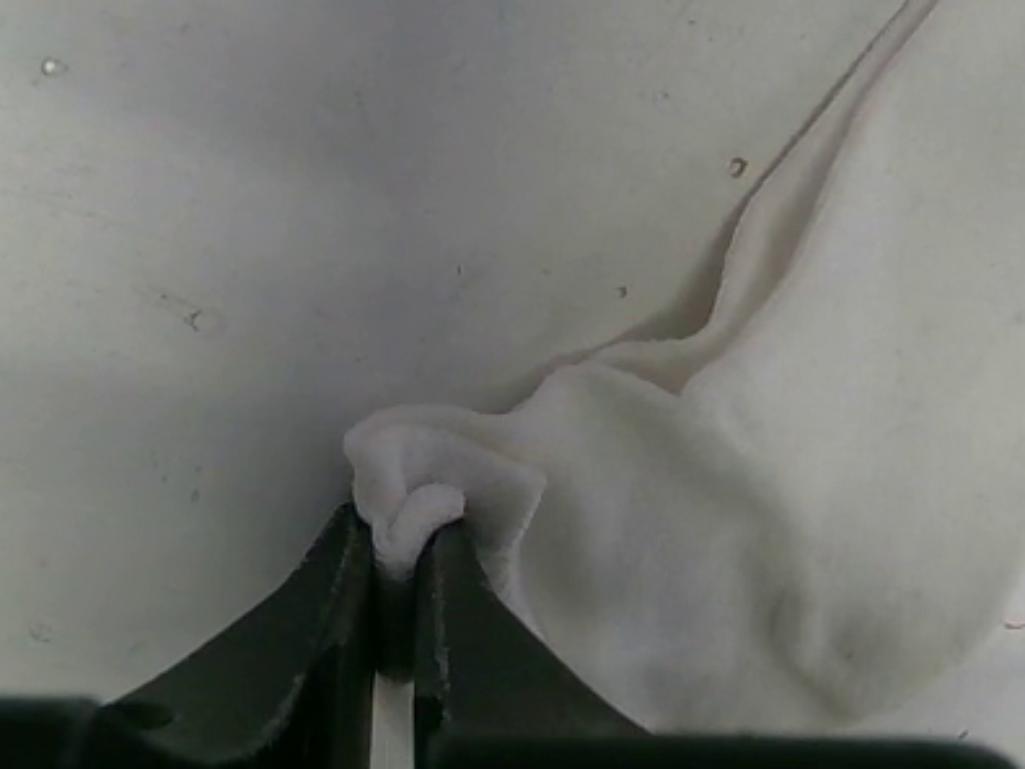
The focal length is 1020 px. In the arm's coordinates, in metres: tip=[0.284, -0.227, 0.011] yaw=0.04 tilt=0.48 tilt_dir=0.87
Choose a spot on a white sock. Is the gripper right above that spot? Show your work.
White sock: pixel (863, 405)
Going straight down, the gripper lands at: (395, 514)
Offset right in the image ≈ 0.076 m
Offset up in the image ≈ 0.009 m
Image right, in the arm's axes = (cos(yaw), sin(yaw)) = (cos(0.04), sin(0.04)) = (0.999, 0.040)
Image up, in the arm's axes = (-sin(yaw), cos(yaw)) = (-0.040, 0.999)
Move = offset right · image right + offset up · image up = 0.076 · (0.999, 0.040) + 0.009 · (-0.040, 0.999) = (0.076, 0.012) m
Goal = tip + move = (0.284, -0.227) + (0.076, 0.012) = (0.360, -0.215) m
Length of the move = √(0.076² + 0.012²) = 0.077 m
Lined up (within 0.02 m)? 0.077 ≥ 0.02, so no
